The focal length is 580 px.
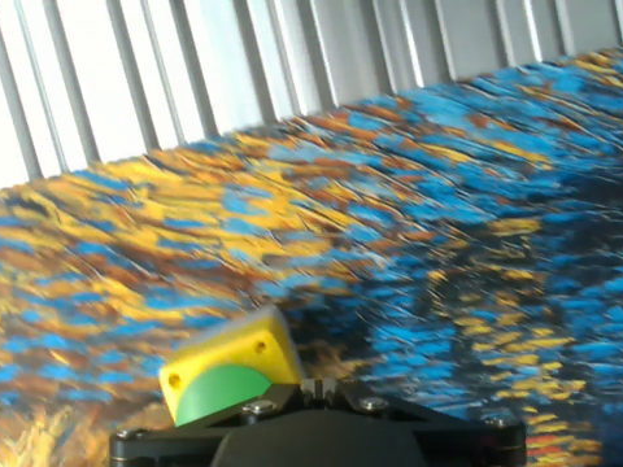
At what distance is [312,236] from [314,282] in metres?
0.03

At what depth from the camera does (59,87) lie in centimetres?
39.3

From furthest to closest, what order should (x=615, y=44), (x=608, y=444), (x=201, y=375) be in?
(x=608, y=444) → (x=615, y=44) → (x=201, y=375)

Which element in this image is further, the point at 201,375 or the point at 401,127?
the point at 401,127

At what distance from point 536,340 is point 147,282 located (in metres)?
0.27

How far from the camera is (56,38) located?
38.9 centimetres

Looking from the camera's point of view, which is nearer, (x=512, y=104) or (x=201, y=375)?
(x=201, y=375)

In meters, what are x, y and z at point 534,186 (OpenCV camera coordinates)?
(0.149, -0.032, 0.390)

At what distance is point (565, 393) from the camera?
0.40m

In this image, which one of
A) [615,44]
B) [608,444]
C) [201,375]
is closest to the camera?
[201,375]

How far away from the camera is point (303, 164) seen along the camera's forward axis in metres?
0.39

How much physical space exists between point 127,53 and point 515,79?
25.6cm

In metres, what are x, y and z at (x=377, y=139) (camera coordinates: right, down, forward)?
(0.044, -0.063, 0.389)

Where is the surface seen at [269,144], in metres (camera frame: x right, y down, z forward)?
(-0.028, -0.060, 0.392)

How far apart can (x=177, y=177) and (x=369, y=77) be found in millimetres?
145

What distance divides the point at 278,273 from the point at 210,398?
0.363 feet

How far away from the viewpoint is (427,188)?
391 millimetres

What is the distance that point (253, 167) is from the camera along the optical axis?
1.294 ft

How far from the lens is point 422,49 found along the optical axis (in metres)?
0.38

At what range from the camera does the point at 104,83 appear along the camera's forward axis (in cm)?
39.2

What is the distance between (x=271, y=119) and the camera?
0.39 metres

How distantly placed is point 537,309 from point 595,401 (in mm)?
78

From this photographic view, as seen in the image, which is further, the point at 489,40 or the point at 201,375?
the point at 489,40
